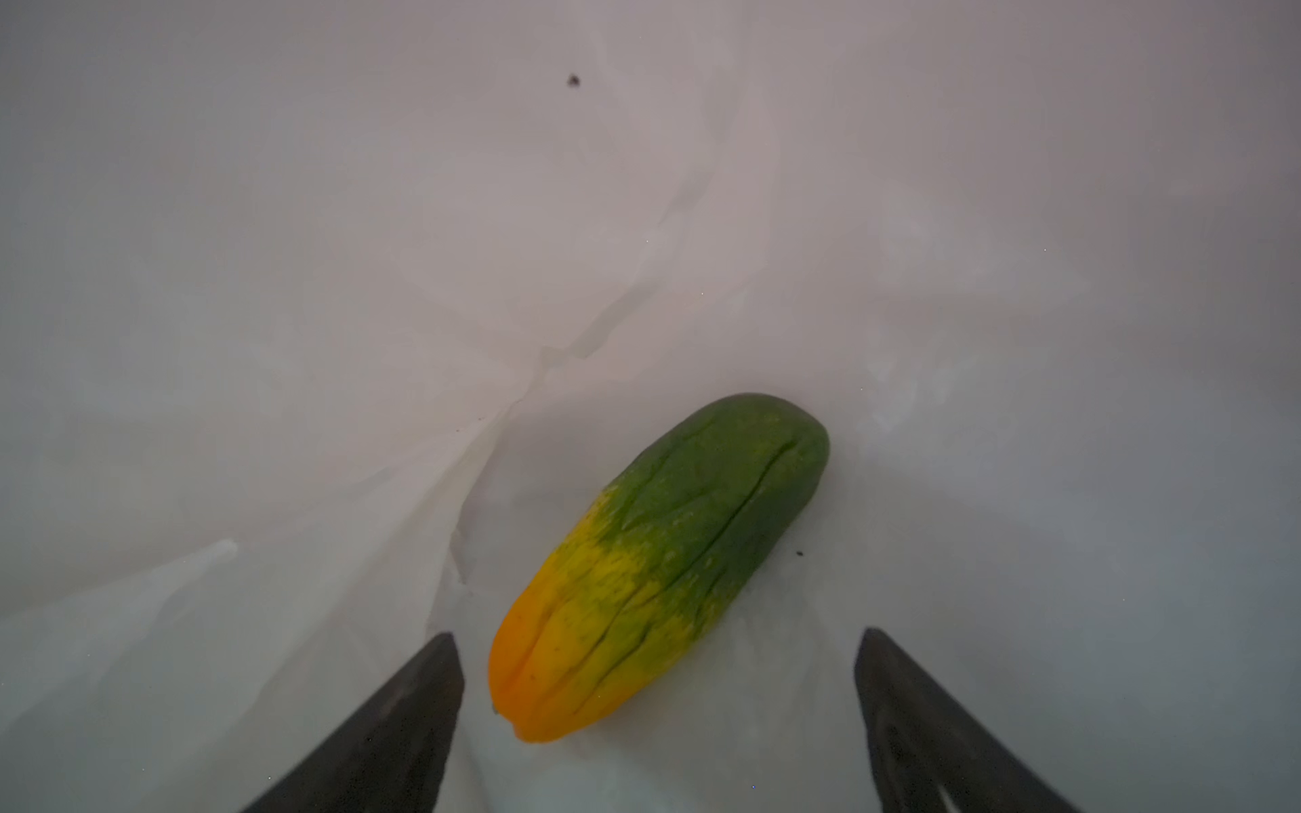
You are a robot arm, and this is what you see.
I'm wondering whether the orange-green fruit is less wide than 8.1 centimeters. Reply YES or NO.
YES.

